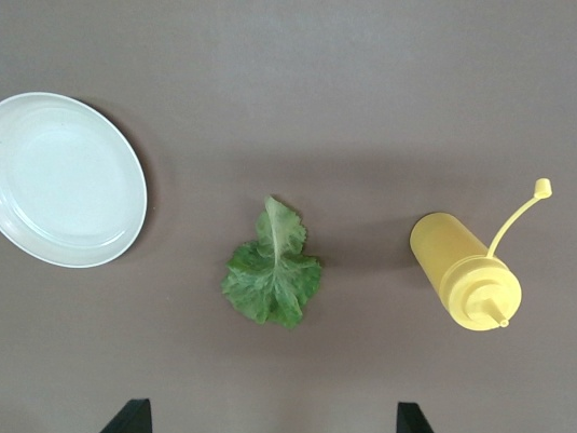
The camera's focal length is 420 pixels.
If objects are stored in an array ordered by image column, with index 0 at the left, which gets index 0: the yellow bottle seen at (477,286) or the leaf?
the leaf

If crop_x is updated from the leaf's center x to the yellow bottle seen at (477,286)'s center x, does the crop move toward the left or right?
right

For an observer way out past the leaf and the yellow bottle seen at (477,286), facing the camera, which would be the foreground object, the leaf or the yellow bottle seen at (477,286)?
the leaf

